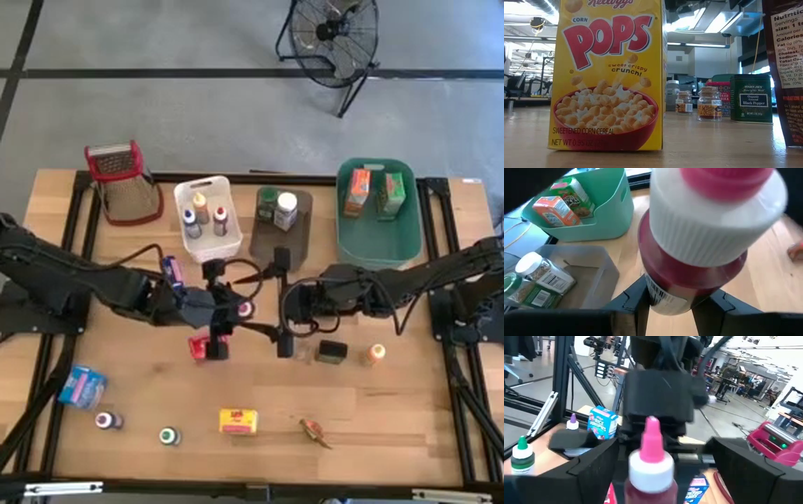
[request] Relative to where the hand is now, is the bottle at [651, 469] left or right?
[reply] left
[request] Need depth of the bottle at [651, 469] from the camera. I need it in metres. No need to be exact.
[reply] around 0.09 metres
